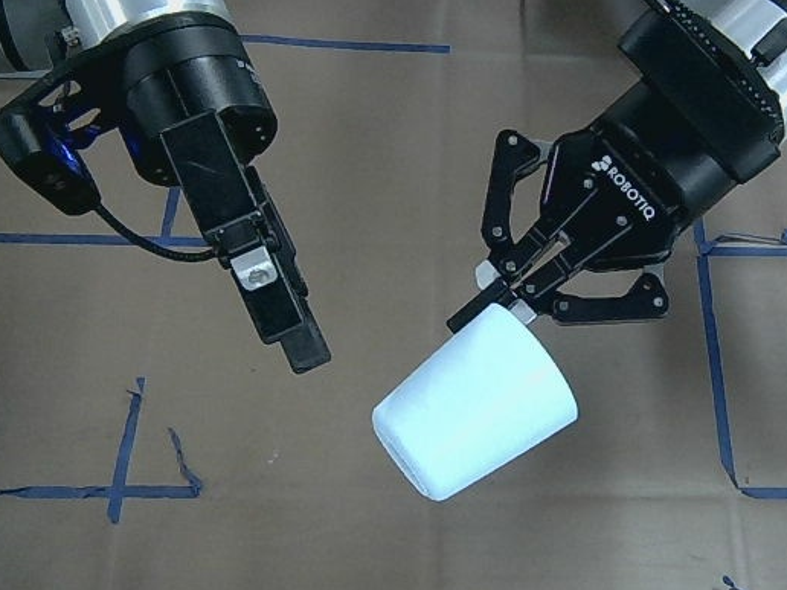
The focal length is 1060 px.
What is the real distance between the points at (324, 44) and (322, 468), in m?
0.464
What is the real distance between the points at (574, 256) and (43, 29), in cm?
35.1
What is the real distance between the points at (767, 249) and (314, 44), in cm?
50.0
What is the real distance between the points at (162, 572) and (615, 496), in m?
0.357
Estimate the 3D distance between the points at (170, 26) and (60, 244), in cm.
49.1
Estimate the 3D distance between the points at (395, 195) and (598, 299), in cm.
49.1
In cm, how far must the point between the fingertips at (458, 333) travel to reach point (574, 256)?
7.3
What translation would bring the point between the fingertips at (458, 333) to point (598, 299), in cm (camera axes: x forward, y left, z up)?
-1.3, -7.2, 1.7
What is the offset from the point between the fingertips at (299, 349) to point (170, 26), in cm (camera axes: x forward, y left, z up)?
-0.4, 6.3, 16.0
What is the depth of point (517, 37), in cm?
110.3
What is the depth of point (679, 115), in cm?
52.3
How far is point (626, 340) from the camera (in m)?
0.933
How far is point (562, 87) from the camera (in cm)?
108.1
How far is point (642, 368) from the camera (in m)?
0.917
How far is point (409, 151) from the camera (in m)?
1.019
